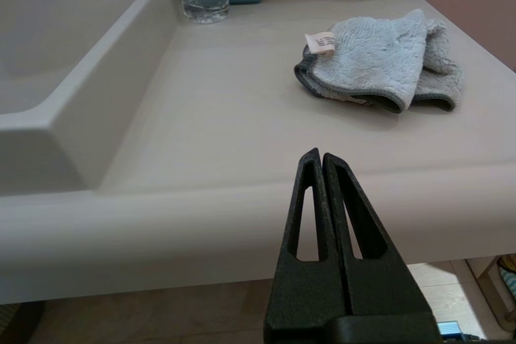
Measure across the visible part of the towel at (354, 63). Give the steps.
Actual size ≈ 14.3 cm
Endpoints: (296, 66), (449, 59)
Size in pixels = √((449 - 296)² + (66 - 59)²) = 153 px
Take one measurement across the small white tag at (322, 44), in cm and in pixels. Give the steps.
Actual size ≈ 2.3 cm
Endpoints: (307, 44), (334, 44)
Size in pixels = 334 - 307 = 27 px
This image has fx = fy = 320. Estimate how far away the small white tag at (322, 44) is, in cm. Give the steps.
Depth = focal length × actual size / size in pixels = 320 × 2.3 / 27 = 27.3 cm
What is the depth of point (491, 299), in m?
0.97
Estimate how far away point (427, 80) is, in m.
0.29
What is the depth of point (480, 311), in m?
0.97
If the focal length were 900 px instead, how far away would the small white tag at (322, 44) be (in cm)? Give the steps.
Depth = focal length × actual size / size in pixels = 900 × 2.3 / 27 = 76.7 cm
